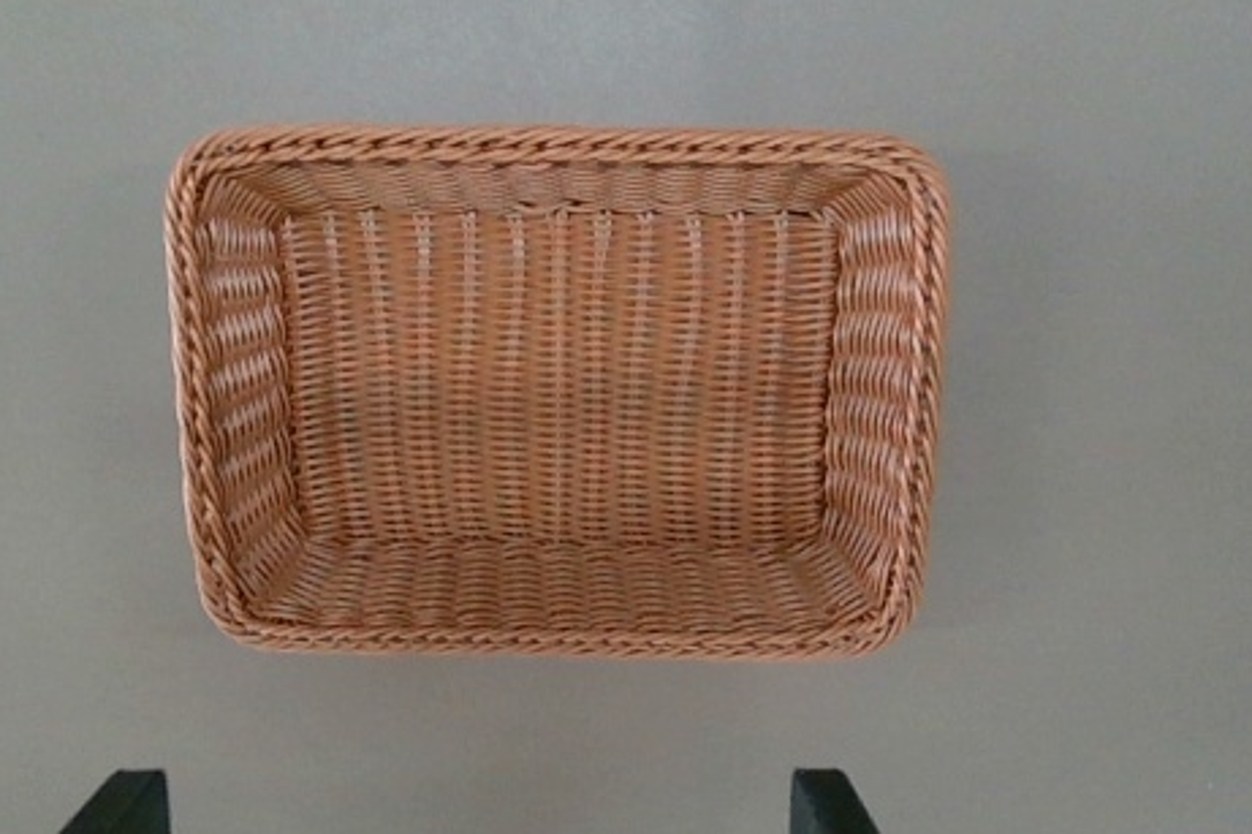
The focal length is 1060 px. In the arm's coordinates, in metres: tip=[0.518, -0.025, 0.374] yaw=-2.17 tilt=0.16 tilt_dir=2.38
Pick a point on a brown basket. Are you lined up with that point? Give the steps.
Brown basket: pixel (530, 389)
Where the gripper would land: (546, 335)
Offset right in the image ≈ -0.009 m
Offset up in the image ≈ -0.028 m
Image right, in the arm's axes = (cos(yaw), sin(yaw)) = (cos(-2.17), sin(-2.17)) = (-0.564, -0.826)
Image up, in the arm's axes = (-sin(yaw), cos(yaw)) = (0.826, -0.564)
Move = offset right · image right + offset up · image up = -0.009 · (-0.564, -0.826) + (-0.028) · (0.826, -0.564) = (-0.018, 0.023) m
Target = tip + move = (0.518, -0.025) + (-0.018, 0.023) = (0.500, -0.002) m
Length of the move = √((-0.018)² + 0.023²) = 0.029 m
Lined up (within 0.02 m)? 0.029 ≥ 0.02, so no
